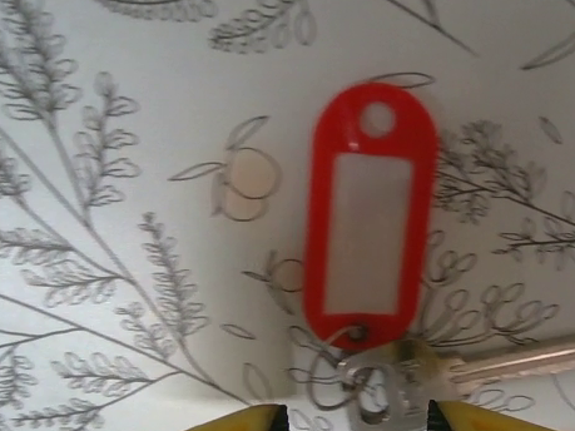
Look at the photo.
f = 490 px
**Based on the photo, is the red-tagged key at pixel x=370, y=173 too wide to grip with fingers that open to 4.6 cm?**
nope

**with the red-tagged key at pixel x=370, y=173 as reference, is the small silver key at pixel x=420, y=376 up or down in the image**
down

